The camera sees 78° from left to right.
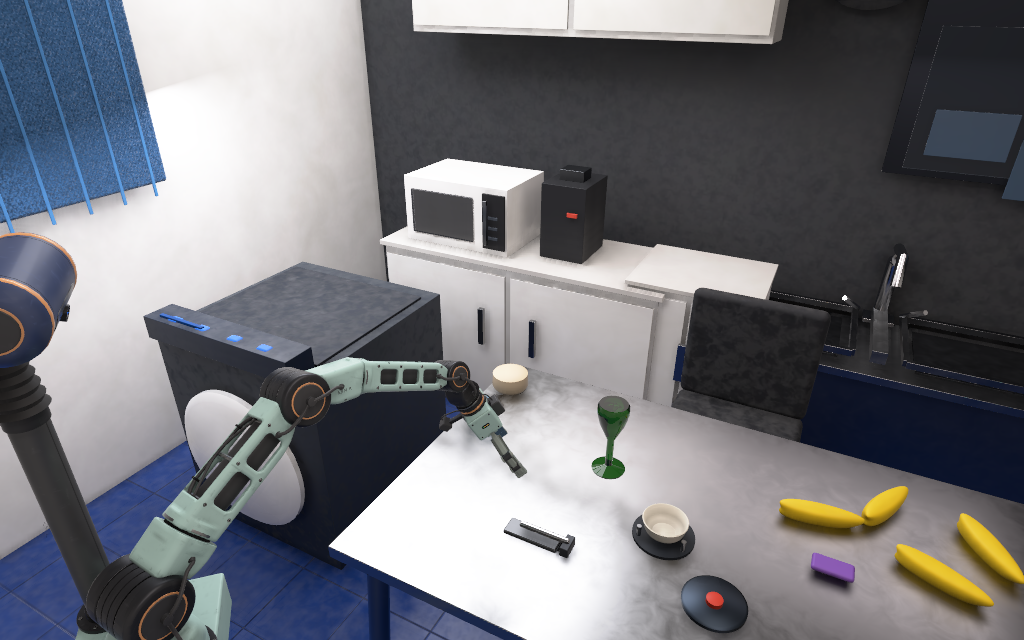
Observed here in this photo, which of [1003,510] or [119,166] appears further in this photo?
[119,166]

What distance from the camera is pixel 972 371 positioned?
8.551 ft

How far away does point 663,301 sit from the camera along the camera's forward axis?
269.7cm

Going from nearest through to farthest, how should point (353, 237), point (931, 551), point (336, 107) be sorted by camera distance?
point (931, 551) < point (336, 107) < point (353, 237)

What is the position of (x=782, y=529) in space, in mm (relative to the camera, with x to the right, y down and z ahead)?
(668, 517, 1560)

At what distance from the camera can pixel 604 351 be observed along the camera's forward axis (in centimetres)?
291.6

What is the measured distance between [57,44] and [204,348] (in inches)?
47.12

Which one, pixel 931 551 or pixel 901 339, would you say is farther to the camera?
pixel 901 339

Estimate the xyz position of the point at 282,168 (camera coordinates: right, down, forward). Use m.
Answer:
(-1.225, -0.809, 3.372)

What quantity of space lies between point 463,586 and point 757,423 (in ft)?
5.051

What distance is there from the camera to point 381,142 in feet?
12.966

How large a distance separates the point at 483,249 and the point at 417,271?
393mm

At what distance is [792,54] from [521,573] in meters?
2.473

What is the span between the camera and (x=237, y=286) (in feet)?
10.749

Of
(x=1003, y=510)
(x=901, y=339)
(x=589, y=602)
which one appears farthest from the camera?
(x=901, y=339)

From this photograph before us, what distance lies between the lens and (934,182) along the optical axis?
8.826 ft

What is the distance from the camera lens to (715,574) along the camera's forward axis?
143.8 cm

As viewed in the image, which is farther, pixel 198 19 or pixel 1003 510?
pixel 198 19

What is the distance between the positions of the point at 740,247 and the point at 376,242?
2.309 m

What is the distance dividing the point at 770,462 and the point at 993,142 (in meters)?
1.733

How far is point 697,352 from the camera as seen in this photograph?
102.00 inches

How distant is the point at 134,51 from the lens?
2470 mm

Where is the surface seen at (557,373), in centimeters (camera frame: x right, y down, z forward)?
(22.3, 26.2, 309.5)
